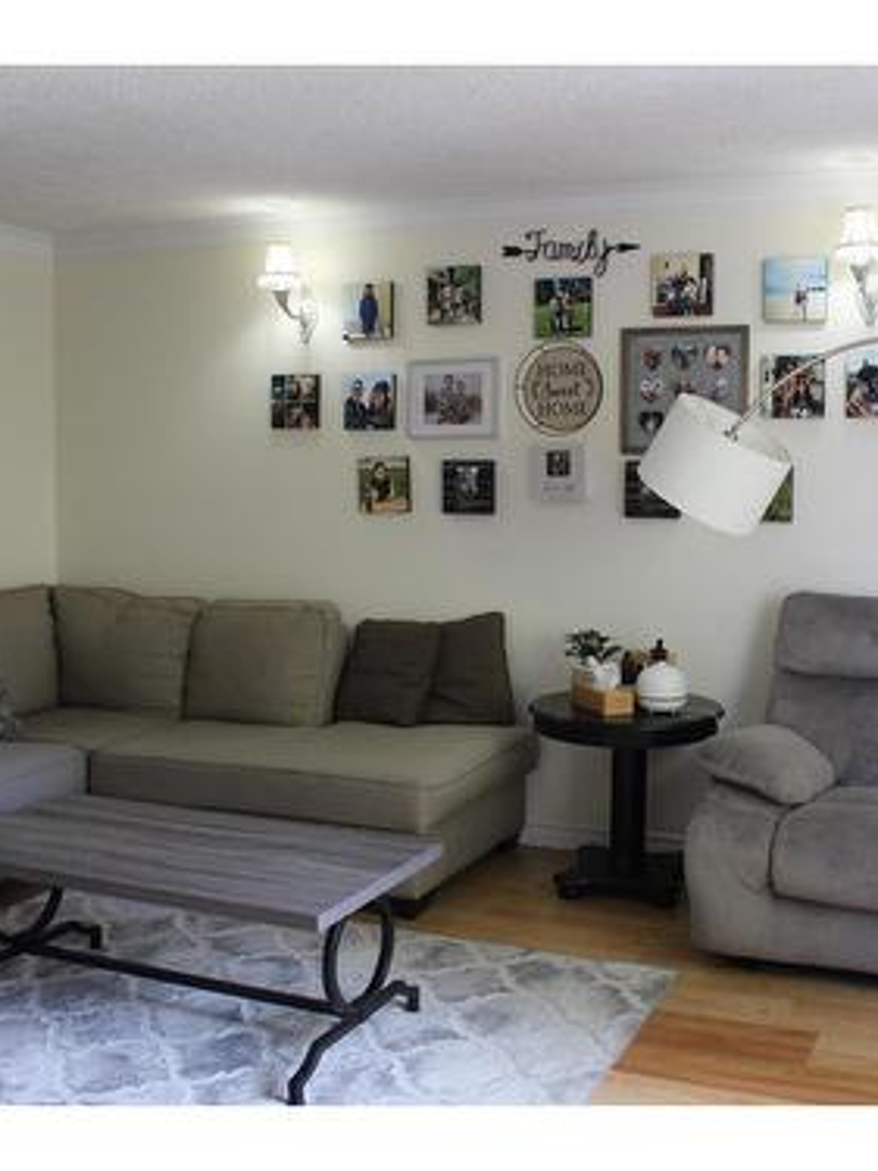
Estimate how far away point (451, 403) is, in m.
4.46
